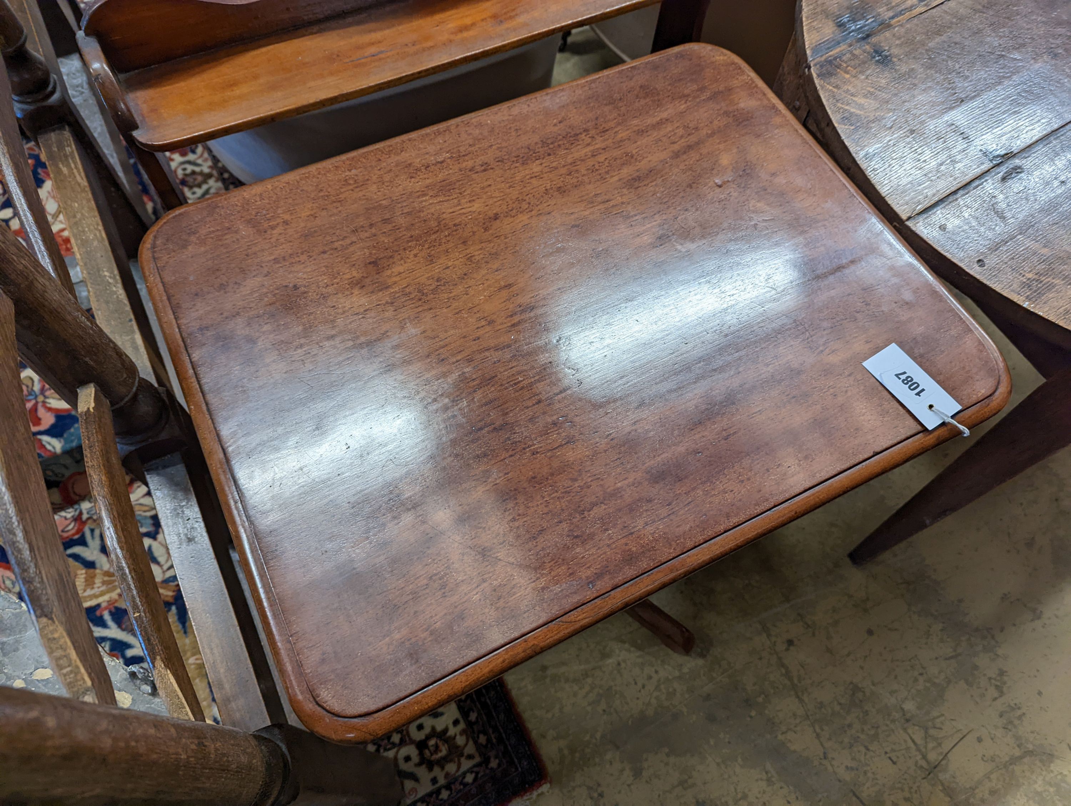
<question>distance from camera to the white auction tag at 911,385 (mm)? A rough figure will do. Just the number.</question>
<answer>624</answer>
